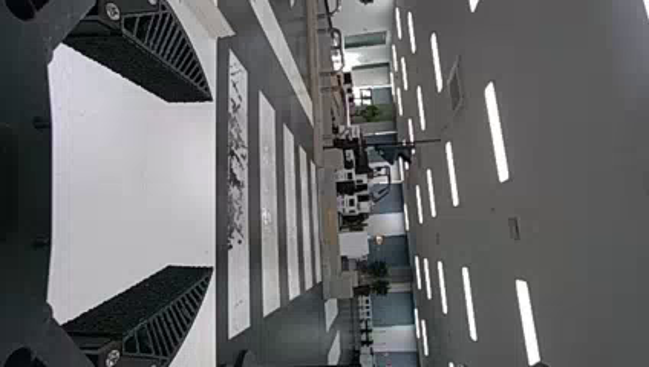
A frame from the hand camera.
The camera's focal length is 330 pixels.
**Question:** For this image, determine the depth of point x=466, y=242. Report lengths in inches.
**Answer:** 232.9 in

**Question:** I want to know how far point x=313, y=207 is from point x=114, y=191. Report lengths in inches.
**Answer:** 219.6 in

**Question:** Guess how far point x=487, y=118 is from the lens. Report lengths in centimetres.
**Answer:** 442.1 cm

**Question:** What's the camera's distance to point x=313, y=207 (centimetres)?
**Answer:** 595.9 cm

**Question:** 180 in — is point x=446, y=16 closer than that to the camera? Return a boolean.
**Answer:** False

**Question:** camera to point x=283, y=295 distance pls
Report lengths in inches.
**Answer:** 146.8 in

